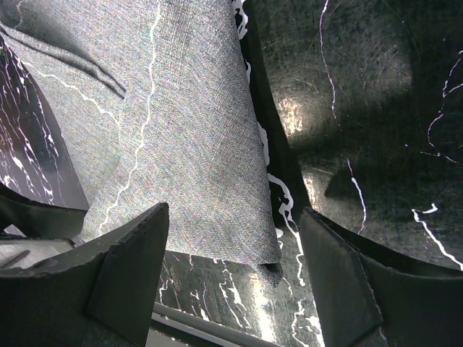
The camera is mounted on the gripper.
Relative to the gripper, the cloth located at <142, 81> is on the left.
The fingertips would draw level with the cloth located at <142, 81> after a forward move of 91 millimeters.
